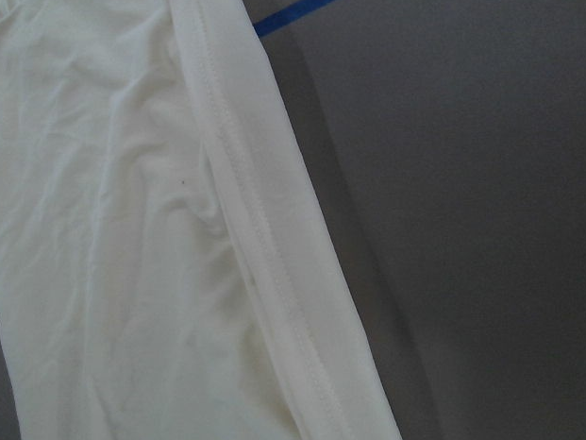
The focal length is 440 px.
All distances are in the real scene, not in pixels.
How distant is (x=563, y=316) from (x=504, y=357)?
3.3 centimetres

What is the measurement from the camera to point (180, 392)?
0.897 ft

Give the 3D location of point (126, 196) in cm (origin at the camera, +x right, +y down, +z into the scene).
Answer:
(-11.2, -1.6, 29.3)

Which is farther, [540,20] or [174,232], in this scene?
[174,232]

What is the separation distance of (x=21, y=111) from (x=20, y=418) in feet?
0.755

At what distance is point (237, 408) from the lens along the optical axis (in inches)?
10.14

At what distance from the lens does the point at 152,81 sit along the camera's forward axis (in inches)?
11.20

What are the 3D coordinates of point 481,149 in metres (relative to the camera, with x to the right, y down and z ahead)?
(0.094, -0.035, 0.219)

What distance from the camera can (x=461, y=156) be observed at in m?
0.222

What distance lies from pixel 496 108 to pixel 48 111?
301mm

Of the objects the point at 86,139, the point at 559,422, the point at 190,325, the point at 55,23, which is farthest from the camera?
the point at 55,23

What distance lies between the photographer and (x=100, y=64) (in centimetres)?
30.2

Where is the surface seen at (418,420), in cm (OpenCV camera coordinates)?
(6.6, 10.6, 23.0)

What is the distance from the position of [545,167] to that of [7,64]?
1.280 feet

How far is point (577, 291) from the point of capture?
20.3 centimetres

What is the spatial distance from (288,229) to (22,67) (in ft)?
0.857

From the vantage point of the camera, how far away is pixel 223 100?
0.251 metres

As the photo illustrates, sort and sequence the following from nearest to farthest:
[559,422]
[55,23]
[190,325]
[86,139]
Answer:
[559,422] < [190,325] < [86,139] < [55,23]

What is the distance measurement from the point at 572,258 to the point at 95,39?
0.323 meters

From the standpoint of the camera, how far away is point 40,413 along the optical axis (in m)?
0.307

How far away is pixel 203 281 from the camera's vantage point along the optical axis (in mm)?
270

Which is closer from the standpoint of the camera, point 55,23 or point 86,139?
point 86,139
